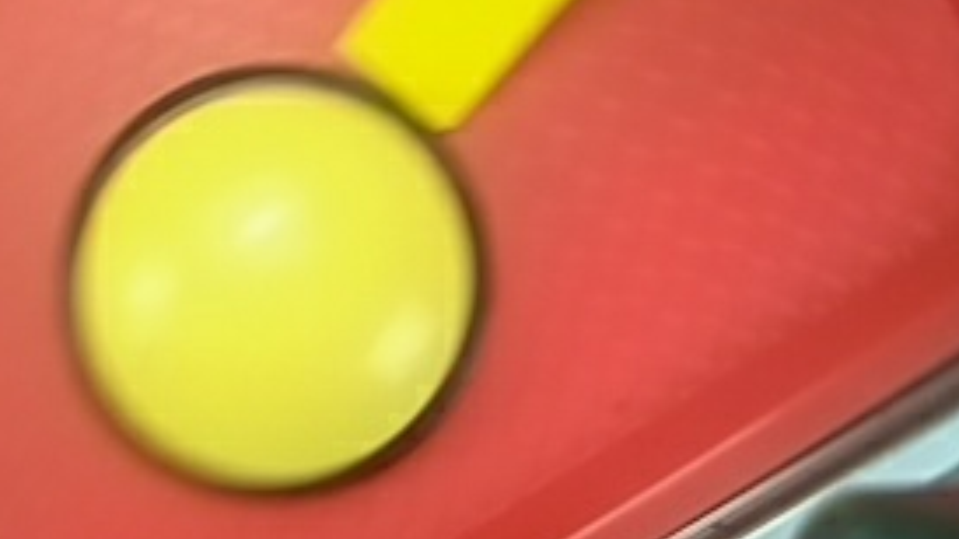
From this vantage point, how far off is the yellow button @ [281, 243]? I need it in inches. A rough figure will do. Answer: About 9 in.
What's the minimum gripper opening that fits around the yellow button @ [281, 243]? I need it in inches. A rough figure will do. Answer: About 3 in.
